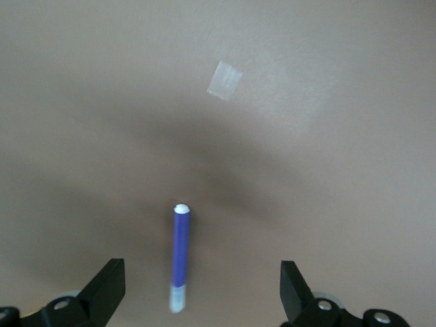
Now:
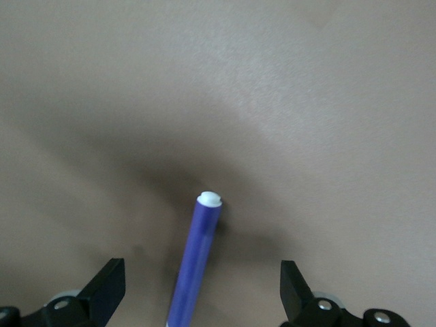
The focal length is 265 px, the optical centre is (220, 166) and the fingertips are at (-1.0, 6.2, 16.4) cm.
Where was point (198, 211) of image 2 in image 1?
[176, 217]
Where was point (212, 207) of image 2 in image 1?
[184, 213]
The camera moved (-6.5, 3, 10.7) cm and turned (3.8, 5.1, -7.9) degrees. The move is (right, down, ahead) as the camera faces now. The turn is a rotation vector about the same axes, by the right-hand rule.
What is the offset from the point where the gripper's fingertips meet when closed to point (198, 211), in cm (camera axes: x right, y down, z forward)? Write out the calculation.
Same point in image 1: (176, 217)
Lens distortion: small
Corrected for the turn = (176, 217) rotated by (-3.8, -5.1, 7.9) degrees = (142, 228)
Shift in x = 142 − 198 = -56 px
Pixels from centre = 142 − 220 = -78 px
Depth = (focal length × move right − pixels from centre × move ahead) ÷ shift = (265 × (-6.5) − (-78) × 10.7) ÷ (-56) = (-1722.5 − (-834.6)) ÷ (-56) = -887.9 ÷ (-56) = 15.9 cm
Right of the camera = (x − centre x) × depth ÷ focal length = (198 − 220) × 15.9 ÷ 265 = -1.3 cm
Down from the camera = (y − centre y) × depth ÷ focal length = (211 − 166) × 15.9 ÷ 265 = 2.7 cm
From the fingertips = (right, down, depth) − fingertips = (-1.3, 2.7, 15.9) − (-1.0, 6.2, 16.4) = (-0.3, -3.5, -0.5) cm
If I closed now, would that point be between the fingertips? no
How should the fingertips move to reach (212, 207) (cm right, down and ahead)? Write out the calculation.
Same point in image 1: (184, 213)
Lens distortion: small
Corrected for the turn = (184, 213) rotated by (-3.8, -5.1, 7.9) degrees = (151, 225)
Shift in x = 151 − 212 = -61 px
Pixels from centre = 151 − 220 = -69 px
Depth = (focal length × move right − pixels from centre × move ahead) ÷ shift = (265 × (-6.5) − (-69) × 10.7) ÷ (-61) = (-1722.5 − (-738.3)) ÷ (-61) = -984.2 ÷ (-61) = 16.1 cm
Right of the camera = (x − centre x) × depth ÷ focal length = (212 − 220) × 16.1 ÷ 265 = -0.5 cm
Down from the camera = (y − centre y) × depth ÷ focal length = (207 − 166) × 16.1 ÷ 265 = 2.5 cm
From the fingertips = (right, down, depth) − fingertips = (-0.5, 2.5, 16.1) − (-1.0, 6.2, 16.4) = (0.5, -3.7, -0.3) cm
If I closed now, would that point be between the fingertips? no
